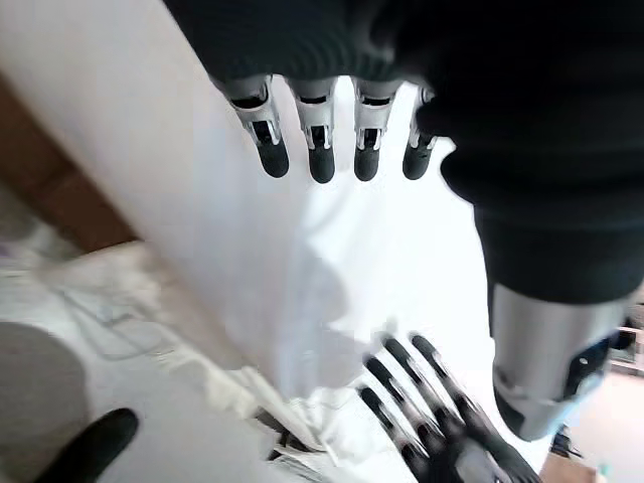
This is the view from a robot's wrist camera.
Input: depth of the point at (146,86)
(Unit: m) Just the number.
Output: 0.198
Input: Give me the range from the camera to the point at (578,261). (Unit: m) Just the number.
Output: 0.078
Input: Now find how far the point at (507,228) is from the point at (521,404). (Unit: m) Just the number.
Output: 0.099
